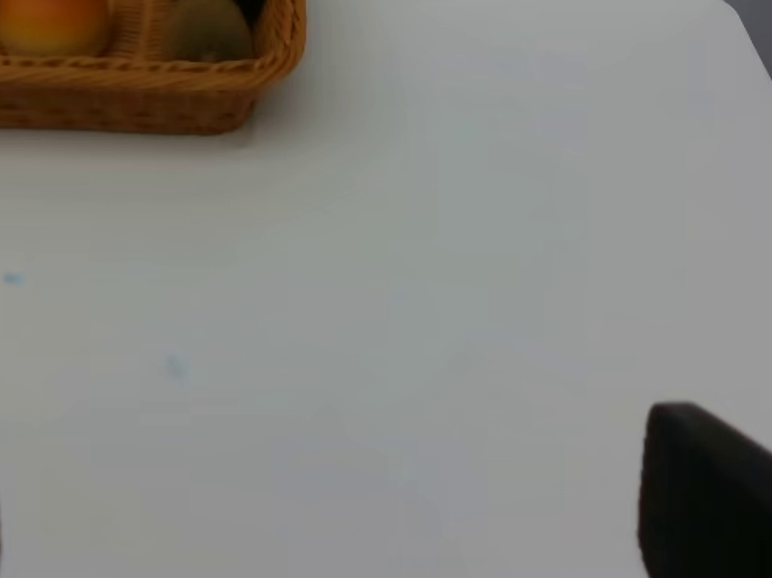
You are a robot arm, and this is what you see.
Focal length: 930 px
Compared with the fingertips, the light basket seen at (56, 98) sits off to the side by 12 centimeters left.
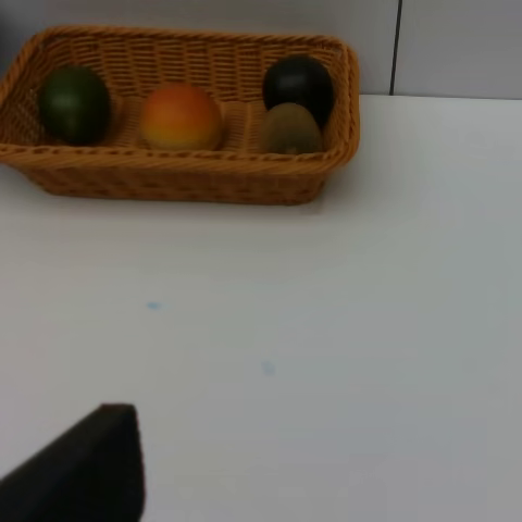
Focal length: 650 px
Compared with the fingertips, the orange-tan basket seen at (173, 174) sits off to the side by 12 centimeters left.
